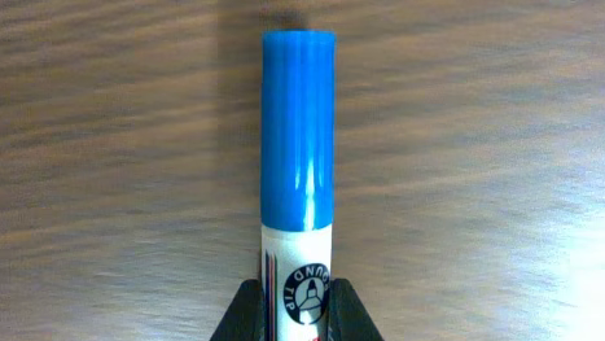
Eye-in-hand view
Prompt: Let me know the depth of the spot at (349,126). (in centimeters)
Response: 9.5

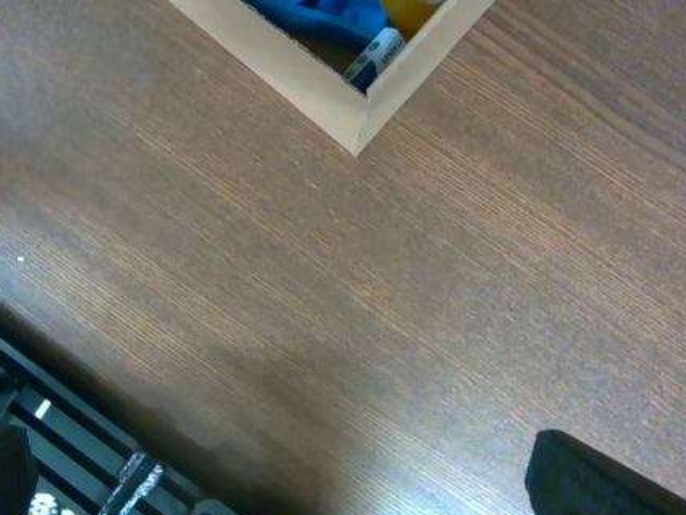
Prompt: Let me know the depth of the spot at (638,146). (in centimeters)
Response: 33.9

